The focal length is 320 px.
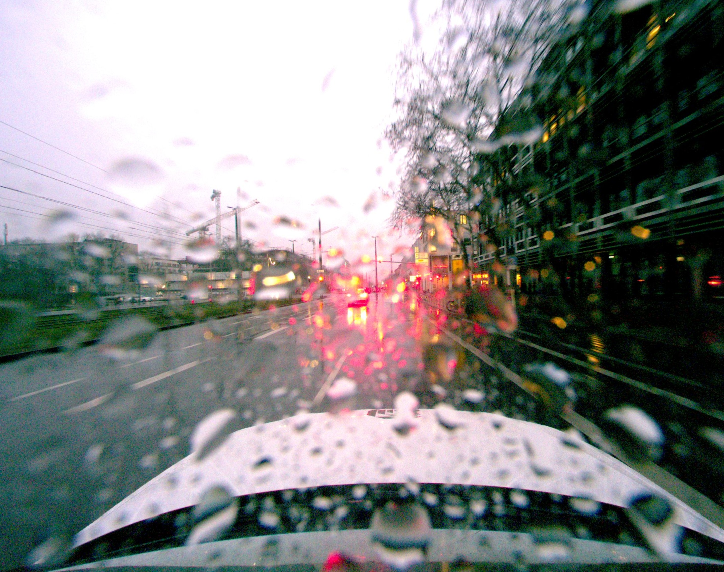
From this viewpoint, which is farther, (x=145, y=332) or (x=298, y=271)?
(x=298, y=271)

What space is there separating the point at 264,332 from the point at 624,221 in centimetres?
1932

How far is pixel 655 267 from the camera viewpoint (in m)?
20.4

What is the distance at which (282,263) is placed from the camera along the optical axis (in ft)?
119

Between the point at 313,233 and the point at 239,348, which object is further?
the point at 313,233

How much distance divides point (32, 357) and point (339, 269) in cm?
4368

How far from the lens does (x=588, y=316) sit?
1200cm

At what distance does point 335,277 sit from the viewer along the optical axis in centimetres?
5185

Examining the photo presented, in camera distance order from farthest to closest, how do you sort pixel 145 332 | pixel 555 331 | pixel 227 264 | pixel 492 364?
pixel 227 264
pixel 145 332
pixel 555 331
pixel 492 364

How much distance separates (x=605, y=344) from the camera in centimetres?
769

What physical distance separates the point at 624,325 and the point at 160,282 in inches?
2296

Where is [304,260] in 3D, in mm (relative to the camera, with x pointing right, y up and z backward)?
(-8730, 3830, -51212)

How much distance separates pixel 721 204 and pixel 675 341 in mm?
9368

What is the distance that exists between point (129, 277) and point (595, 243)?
63754 mm

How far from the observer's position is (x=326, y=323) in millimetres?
51583

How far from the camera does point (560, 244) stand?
23222 mm

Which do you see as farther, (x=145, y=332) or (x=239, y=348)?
(x=145, y=332)

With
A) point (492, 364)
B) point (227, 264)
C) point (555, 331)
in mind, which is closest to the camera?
point (492, 364)

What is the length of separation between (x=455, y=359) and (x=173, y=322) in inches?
585

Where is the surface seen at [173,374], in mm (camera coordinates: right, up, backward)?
(-3522, -1641, -6422)

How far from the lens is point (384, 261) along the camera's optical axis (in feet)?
168

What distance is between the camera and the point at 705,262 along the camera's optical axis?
13.4 metres

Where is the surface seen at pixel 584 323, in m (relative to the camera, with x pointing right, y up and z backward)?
(7.81, -1.31, -10.80)
